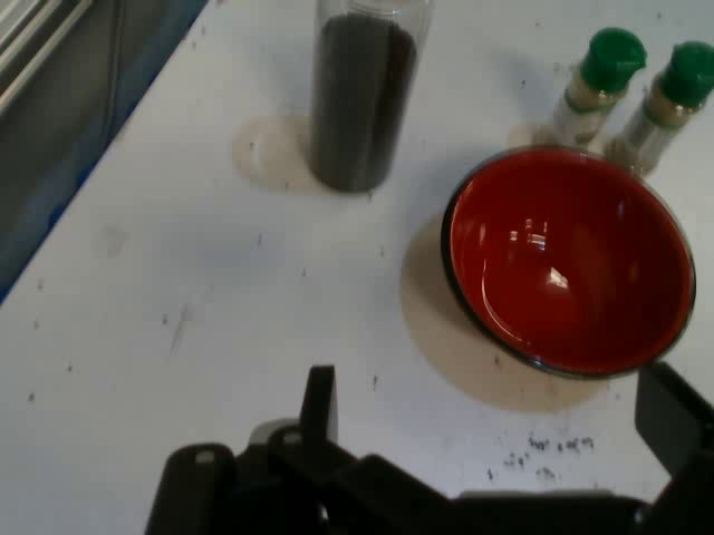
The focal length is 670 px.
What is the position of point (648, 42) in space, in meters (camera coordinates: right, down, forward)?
(0.251, -0.194, 0.587)

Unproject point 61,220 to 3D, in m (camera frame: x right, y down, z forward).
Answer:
(-0.198, -0.032, 0.455)

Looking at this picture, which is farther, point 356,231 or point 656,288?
point 356,231

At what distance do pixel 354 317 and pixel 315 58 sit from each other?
164 millimetres

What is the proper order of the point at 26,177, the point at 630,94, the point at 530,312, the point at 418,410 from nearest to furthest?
the point at 418,410 < the point at 530,312 < the point at 630,94 < the point at 26,177

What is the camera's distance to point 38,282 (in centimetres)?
43.2

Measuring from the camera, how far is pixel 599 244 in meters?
0.46

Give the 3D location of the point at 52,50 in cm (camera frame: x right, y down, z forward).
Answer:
(-26.4, -18.8, 59.0)

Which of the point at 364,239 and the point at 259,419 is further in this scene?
the point at 364,239

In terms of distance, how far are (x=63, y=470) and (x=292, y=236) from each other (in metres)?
0.20

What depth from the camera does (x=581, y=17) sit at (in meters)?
0.59

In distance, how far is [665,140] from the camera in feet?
1.59

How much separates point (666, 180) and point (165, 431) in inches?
15.88

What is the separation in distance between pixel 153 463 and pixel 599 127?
0.37 meters

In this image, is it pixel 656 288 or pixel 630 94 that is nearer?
pixel 656 288

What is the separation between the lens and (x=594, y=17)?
0.59 meters

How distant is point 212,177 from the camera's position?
48.1cm

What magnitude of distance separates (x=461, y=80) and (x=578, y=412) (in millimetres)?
277

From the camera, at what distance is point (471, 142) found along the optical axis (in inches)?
20.47

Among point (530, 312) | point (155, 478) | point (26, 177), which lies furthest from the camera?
point (26, 177)

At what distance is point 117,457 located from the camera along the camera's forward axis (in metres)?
0.39

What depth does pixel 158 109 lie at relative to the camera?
1.646 feet

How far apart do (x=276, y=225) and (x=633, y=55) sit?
0.840 feet
